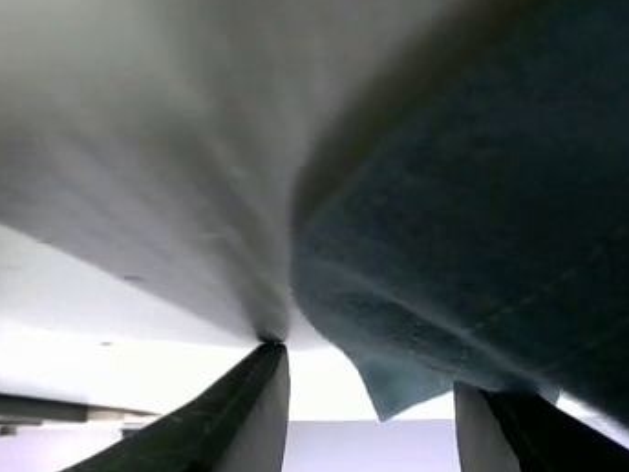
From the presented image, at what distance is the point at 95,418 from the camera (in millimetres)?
361

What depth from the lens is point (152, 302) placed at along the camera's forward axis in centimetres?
11.2

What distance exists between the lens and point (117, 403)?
1.201 ft

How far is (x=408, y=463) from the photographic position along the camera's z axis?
0.521 metres

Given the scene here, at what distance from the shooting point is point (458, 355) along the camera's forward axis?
4.20 inches

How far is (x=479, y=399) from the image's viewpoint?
0.107 m

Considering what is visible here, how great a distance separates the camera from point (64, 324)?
13.4cm

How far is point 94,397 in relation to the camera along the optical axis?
0.318 m
